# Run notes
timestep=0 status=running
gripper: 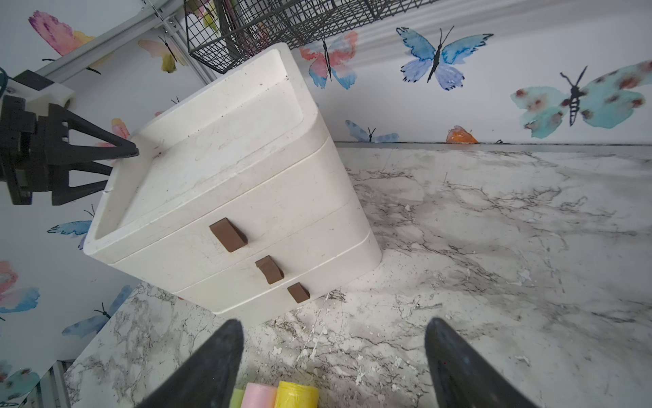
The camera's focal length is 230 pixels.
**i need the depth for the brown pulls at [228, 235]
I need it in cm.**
approx. 23 cm

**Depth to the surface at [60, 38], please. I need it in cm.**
approx. 47 cm

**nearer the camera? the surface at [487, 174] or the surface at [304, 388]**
the surface at [304, 388]

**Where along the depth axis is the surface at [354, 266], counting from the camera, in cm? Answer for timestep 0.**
approx. 34 cm

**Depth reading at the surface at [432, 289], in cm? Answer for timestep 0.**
approx. 32 cm

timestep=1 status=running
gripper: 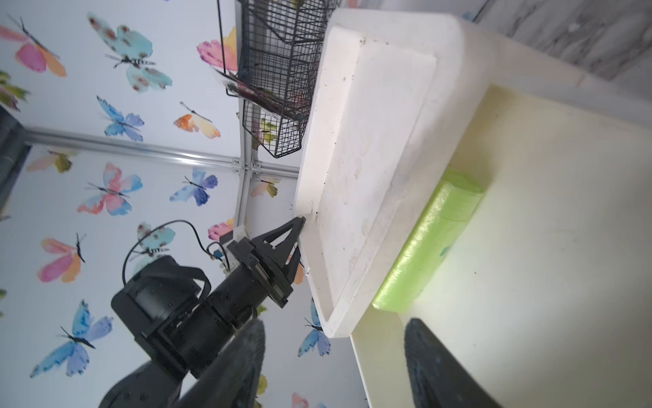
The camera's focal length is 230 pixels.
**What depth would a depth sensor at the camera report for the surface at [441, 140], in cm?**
approx. 12 cm

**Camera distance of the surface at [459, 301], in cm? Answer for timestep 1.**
approx. 19 cm

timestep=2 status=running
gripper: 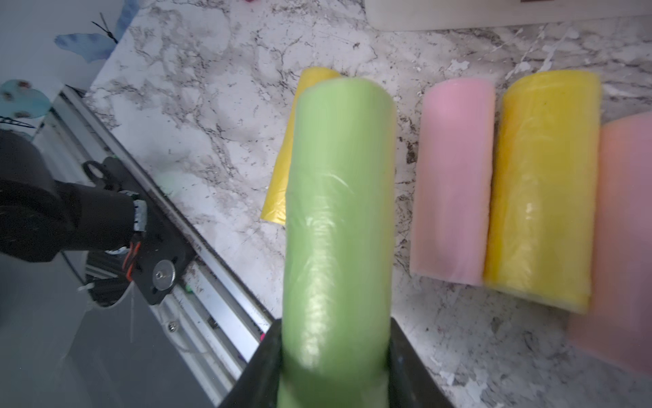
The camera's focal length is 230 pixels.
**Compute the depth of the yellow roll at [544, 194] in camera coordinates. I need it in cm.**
approx. 13 cm

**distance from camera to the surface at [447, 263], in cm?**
approx. 14 cm

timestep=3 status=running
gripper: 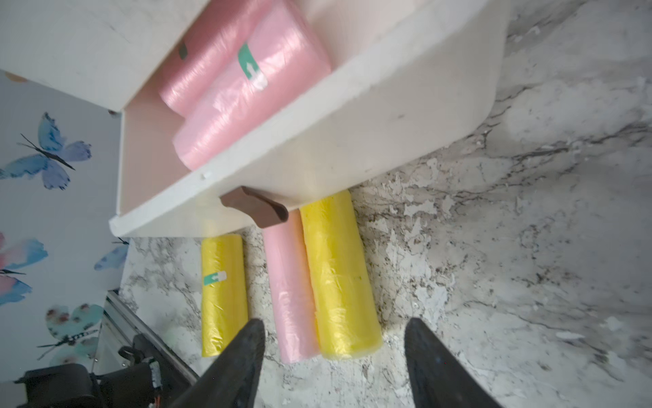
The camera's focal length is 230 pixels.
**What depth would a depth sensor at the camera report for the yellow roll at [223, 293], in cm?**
approx. 27 cm

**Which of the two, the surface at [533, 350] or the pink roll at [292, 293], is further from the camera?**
the pink roll at [292, 293]

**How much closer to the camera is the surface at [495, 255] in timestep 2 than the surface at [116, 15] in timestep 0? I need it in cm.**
39 cm

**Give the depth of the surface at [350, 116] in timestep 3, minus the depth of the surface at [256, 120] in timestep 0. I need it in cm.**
-18 cm

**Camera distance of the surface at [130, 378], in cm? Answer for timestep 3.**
approx. 34 cm

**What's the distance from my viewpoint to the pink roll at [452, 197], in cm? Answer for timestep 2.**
approx. 15 cm

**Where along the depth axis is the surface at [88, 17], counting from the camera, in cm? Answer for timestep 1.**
approx. 40 cm

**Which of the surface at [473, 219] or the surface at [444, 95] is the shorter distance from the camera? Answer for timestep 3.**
the surface at [444, 95]

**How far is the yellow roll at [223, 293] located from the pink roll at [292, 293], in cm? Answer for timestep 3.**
approx. 11 cm

